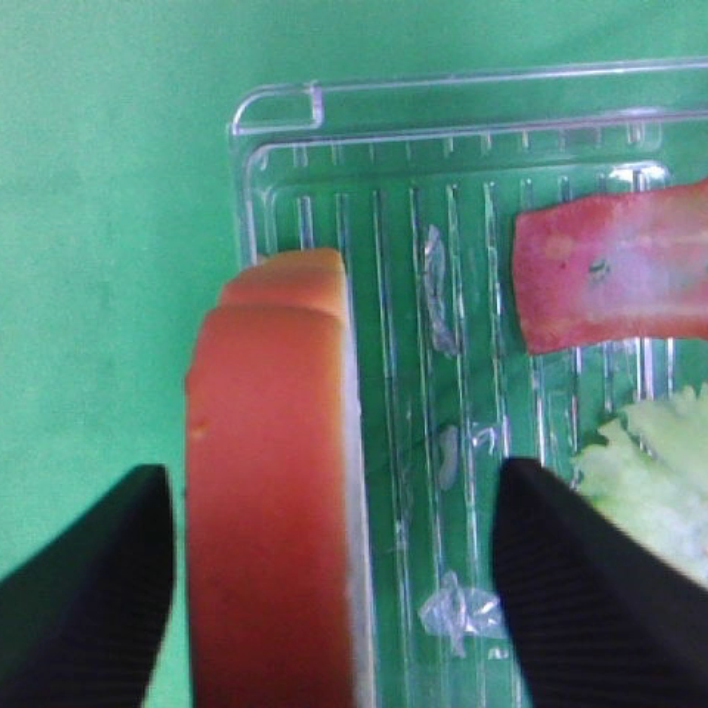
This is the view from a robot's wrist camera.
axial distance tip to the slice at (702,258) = 3.6 in
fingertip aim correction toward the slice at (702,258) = right 4.1 in; up 0.7 in
